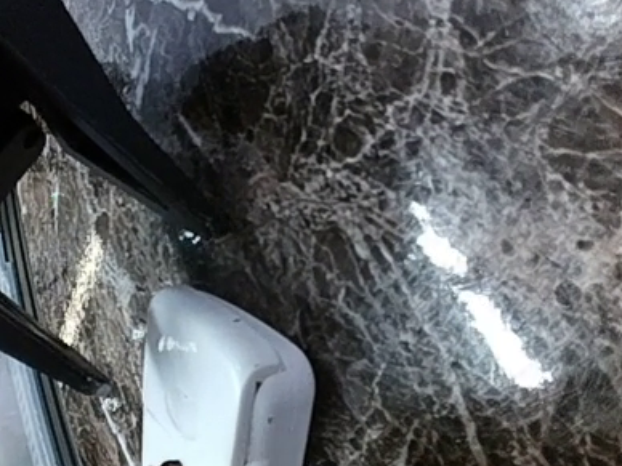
The distance between the camera and the spot at (601, 252) comes out to 0.068 m.
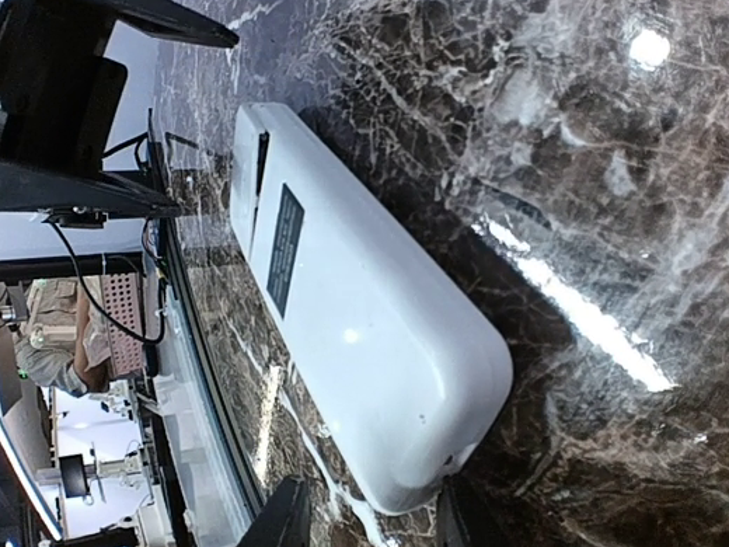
The distance between the camera and the spot at (222, 466) comes out to 0.332 m.
